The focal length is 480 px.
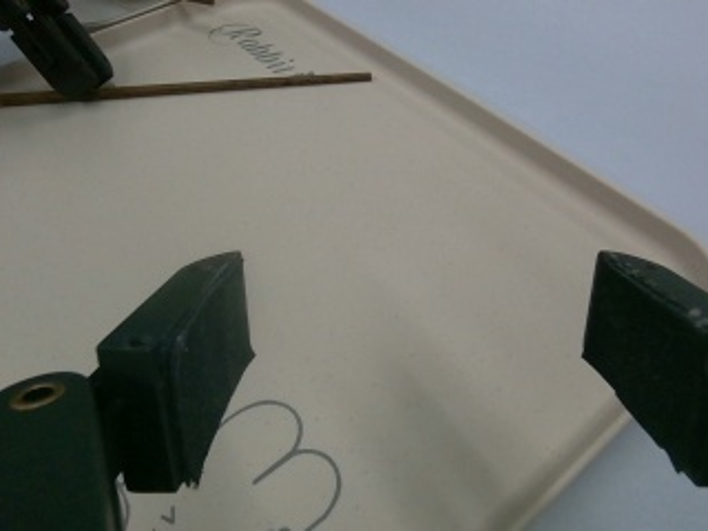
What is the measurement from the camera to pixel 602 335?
9.0 cm

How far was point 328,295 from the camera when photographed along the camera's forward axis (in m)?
0.197

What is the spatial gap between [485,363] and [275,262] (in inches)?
3.86

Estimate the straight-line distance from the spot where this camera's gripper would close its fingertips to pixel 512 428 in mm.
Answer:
73

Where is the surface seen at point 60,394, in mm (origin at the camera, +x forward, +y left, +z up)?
(66, 39, -17)

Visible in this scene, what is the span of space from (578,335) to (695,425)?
10.9 centimetres

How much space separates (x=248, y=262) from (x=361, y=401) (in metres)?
0.082

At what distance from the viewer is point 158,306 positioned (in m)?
0.077

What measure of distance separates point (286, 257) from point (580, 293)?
0.123 metres

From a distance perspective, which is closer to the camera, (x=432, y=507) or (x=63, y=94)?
(x=432, y=507)

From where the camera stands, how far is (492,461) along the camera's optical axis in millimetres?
150

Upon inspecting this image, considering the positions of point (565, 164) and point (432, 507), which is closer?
point (432, 507)

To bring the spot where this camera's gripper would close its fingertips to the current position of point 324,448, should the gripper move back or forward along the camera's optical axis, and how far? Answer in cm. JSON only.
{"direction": "forward", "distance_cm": 4.8}

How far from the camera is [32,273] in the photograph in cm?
22.4

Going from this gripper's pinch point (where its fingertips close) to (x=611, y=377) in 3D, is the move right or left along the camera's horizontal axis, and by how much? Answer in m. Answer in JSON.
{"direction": "right", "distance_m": 0.032}

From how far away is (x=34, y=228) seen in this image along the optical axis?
24.2 cm

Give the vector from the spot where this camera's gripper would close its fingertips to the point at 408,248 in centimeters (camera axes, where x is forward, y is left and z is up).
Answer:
(9.6, -0.6, 1.4)

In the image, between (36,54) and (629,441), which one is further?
(36,54)

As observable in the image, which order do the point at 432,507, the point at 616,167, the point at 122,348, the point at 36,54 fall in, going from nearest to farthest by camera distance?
1. the point at 122,348
2. the point at 432,507
3. the point at 616,167
4. the point at 36,54

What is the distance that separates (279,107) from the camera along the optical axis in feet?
0.922

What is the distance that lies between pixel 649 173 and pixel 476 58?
0.133 meters

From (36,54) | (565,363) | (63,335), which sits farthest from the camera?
(36,54)

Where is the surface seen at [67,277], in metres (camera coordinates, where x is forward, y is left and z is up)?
(0.220, 0.125, -0.005)

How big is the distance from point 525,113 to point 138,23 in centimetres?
27.3

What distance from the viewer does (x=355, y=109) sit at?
27.2cm

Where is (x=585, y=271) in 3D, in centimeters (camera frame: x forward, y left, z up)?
(18.9, -9.4, -0.2)

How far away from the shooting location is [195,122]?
28.0 cm
